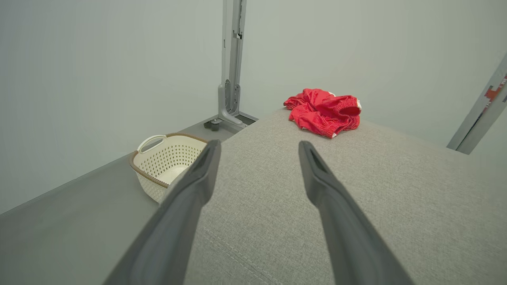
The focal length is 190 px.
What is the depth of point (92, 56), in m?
0.523
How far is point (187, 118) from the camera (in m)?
0.910
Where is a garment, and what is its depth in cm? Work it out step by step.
Pixel: (324, 112)
Edge pixels: (284, 105), (359, 120)
Apparent span = sqrt((359 - 284)^2 + (120 - 105)^2) = 76 px
Physical span: about 20.0 cm
Depth = focal length * physical span / apparent span = 190 * 20.0 / 76 = 50.0 cm
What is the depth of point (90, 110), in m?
0.567
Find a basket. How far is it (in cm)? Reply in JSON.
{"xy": [166, 162], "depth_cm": 74.9}
